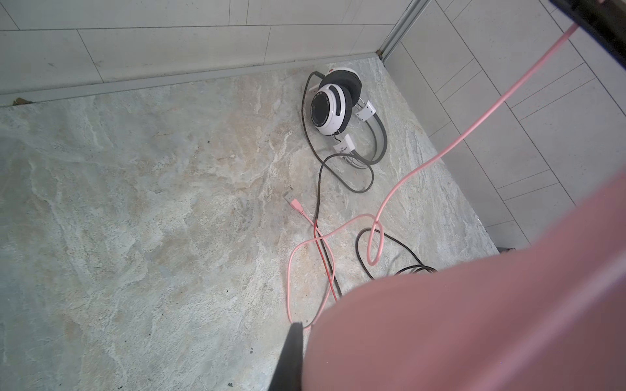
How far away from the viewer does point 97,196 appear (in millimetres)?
327

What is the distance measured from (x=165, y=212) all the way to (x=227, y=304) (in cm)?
17.1

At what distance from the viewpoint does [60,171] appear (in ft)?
1.048

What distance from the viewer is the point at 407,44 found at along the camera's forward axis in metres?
0.707

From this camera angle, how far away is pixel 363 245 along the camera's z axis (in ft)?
1.563

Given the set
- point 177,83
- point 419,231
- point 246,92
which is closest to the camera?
point 177,83

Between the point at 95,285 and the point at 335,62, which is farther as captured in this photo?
the point at 335,62

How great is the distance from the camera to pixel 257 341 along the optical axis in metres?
0.347

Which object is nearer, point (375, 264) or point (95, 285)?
point (95, 285)

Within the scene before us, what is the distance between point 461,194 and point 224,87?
2.330 feet

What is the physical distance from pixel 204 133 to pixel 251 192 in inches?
5.50

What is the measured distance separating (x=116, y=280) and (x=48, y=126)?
0.808 ft

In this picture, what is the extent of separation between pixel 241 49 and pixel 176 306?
497 millimetres

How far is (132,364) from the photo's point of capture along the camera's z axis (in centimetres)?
28.6

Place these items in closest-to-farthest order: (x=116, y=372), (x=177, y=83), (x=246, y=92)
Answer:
1. (x=116, y=372)
2. (x=177, y=83)
3. (x=246, y=92)

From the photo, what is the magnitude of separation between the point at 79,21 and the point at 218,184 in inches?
11.20

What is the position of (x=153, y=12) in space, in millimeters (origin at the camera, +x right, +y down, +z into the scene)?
(-239, -294, 353)

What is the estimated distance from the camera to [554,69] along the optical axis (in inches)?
19.30

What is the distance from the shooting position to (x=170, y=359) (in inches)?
11.87

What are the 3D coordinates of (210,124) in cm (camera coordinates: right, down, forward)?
(-18.1, -15.3, 43.0)

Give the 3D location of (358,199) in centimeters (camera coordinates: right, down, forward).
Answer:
(13.0, -1.8, 51.2)

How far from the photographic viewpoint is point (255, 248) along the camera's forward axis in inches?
15.35

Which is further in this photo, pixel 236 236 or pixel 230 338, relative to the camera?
pixel 236 236
